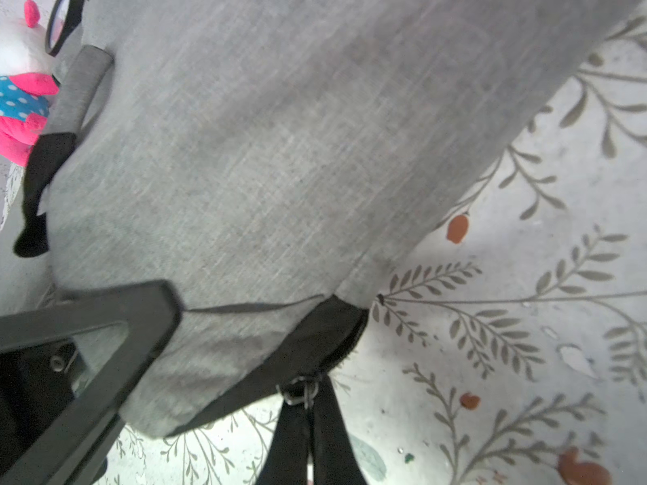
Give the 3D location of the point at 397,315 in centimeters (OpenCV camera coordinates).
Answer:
(3.2, 3.0, 12.1)

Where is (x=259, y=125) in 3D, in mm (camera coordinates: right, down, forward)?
(-18, -31, 75)

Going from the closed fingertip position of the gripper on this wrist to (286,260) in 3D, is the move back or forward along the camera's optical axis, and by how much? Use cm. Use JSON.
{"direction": "back", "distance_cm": 2.2}

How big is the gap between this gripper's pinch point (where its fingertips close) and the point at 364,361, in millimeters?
37

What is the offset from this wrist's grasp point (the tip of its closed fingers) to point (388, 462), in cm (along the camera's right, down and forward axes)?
(3.1, 3.6, 1.9)

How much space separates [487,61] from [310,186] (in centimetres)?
5.7

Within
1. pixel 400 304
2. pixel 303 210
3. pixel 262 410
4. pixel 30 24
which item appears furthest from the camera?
pixel 30 24

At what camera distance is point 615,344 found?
0.288ft

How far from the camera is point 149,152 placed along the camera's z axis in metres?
0.084

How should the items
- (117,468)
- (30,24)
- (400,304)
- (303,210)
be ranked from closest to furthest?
1. (303,210)
2. (400,304)
3. (117,468)
4. (30,24)

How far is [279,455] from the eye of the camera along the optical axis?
63mm

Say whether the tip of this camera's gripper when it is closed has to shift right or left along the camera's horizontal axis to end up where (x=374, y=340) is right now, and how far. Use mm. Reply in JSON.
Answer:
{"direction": "right", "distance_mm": 27}

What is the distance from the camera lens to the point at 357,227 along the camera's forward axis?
7.1cm

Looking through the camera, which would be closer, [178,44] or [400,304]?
[178,44]

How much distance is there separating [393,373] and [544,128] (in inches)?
4.17

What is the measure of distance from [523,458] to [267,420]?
113 millimetres

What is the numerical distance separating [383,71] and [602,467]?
0.125m

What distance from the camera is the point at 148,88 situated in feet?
0.296

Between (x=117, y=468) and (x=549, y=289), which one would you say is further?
(x=117, y=468)

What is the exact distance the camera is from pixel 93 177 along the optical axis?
91 millimetres

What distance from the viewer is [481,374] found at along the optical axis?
103 millimetres

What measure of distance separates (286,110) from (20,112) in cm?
48.9

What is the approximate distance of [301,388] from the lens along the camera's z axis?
83mm

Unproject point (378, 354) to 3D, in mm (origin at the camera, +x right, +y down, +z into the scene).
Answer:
(24, 46, 123)

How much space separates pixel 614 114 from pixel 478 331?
0.081m

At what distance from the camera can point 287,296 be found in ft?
0.239
